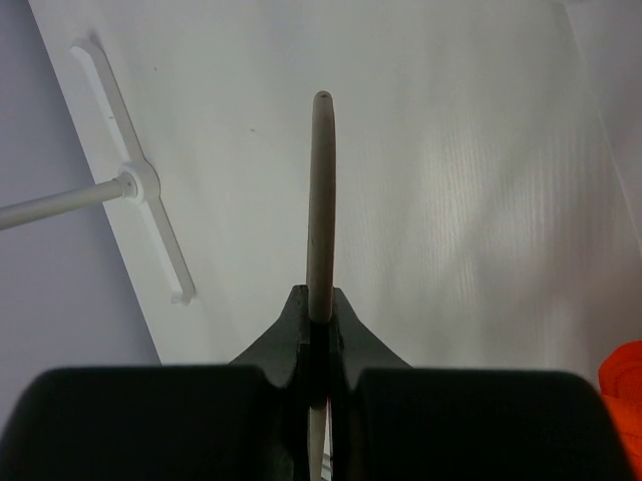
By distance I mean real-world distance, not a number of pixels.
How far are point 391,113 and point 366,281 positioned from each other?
15.7 centimetres

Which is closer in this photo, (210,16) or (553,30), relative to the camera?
(553,30)

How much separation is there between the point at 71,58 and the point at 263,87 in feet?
1.238

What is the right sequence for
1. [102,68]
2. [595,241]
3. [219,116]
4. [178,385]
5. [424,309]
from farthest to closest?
[102,68] → [219,116] → [424,309] → [595,241] → [178,385]

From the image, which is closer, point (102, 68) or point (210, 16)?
point (210, 16)

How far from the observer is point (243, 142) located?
41.0cm

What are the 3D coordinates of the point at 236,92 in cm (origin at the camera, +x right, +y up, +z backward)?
(-8.9, 15.2, -39.1)

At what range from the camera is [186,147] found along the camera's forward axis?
47.2 cm

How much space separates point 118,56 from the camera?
0.486 metres

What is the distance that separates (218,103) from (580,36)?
0.324 metres

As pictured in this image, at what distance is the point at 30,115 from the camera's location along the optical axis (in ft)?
1.998

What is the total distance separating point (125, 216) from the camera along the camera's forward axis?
629 millimetres

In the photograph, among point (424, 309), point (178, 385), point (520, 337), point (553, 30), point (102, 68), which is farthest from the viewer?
point (102, 68)

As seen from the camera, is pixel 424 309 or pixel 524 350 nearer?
pixel 524 350

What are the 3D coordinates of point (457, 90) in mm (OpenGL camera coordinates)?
(91, 106, -268)

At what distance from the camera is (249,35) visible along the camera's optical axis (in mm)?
356

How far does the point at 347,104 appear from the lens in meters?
0.322

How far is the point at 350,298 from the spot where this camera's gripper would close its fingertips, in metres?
0.255

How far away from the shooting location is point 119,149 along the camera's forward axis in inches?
20.92

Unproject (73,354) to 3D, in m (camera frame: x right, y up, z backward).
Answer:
(-0.442, -0.192, -0.682)

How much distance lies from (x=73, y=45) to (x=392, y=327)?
0.514m

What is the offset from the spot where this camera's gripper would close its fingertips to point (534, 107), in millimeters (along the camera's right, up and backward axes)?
(133, 106, -95)

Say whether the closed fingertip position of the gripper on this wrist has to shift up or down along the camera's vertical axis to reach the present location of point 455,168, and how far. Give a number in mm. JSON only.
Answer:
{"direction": "up", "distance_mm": 75}

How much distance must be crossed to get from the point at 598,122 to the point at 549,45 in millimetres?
54

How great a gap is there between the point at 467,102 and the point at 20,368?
0.746 meters

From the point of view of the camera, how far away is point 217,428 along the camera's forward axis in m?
0.031

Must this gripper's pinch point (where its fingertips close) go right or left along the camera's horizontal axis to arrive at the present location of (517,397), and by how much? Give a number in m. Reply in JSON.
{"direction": "right", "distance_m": 0.018}
